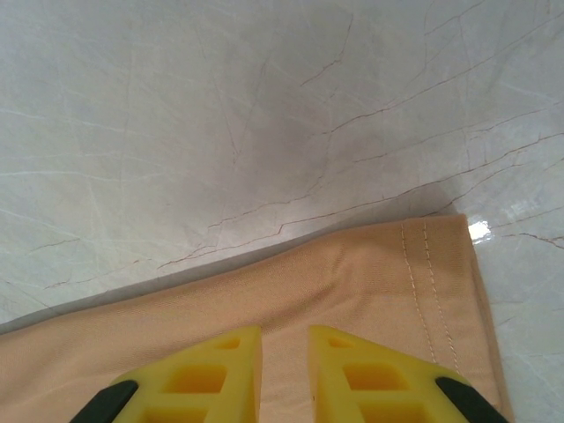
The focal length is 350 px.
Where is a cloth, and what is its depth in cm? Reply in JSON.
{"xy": [400, 285], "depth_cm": 11.8}
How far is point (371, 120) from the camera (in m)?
0.100
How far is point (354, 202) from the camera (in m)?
0.111
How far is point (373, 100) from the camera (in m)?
0.098
